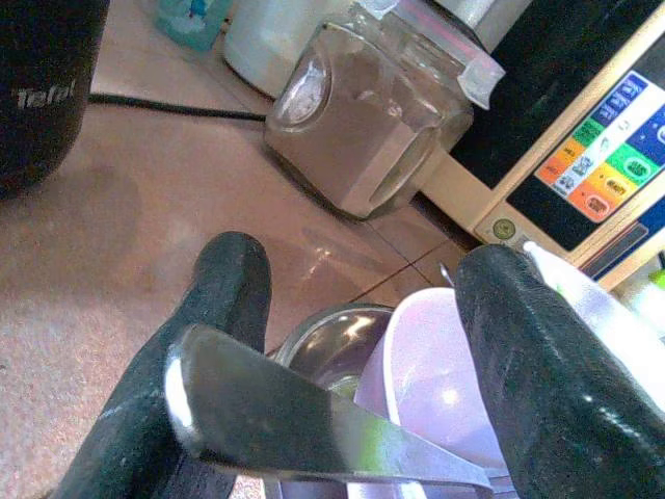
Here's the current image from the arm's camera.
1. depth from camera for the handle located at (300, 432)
0.057 m
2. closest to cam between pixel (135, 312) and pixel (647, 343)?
pixel (135, 312)
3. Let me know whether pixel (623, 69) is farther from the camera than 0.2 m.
yes
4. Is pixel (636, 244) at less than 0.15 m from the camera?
no
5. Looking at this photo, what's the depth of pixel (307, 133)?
0.298 m
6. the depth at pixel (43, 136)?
0.153 m
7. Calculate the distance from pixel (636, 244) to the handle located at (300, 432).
0.372 m
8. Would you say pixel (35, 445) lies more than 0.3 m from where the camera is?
no
